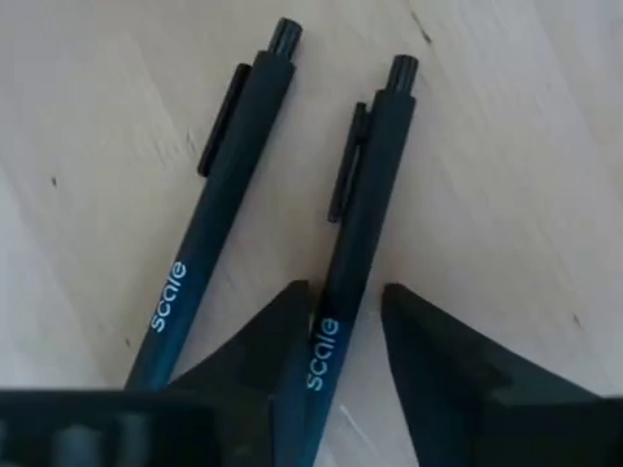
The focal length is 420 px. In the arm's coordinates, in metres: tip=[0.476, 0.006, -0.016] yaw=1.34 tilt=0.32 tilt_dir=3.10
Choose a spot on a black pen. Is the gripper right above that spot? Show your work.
Black pen: pixel (358, 213)
Going straight down, the gripper lands at: (344, 305)
Error right in the image ≈ 0.004 m
Error up in the image ≈ 0.023 m
Image right, in the arm's axes = (cos(yaw), sin(yaw)) = (cos(1.34), sin(1.34)) = (0.229, 0.973)
Image up, in the arm's axes = (-sin(yaw), cos(yaw)) = (-0.973, 0.229)
Move = error right × image right + error up × image up = 0.004 × (0.229, 0.973) + 0.023 × (-0.973, 0.229) = (-0.021, 0.009) m
Goal = tip + move = (0.476, 0.006) + (-0.021, 0.009) = (0.455, 0.015) m
Distance to move = √((-0.021)² + 0.009²) = 0.023 m
Lined up (within 0.02 m)? 0.023 ≥ 0.02, so no
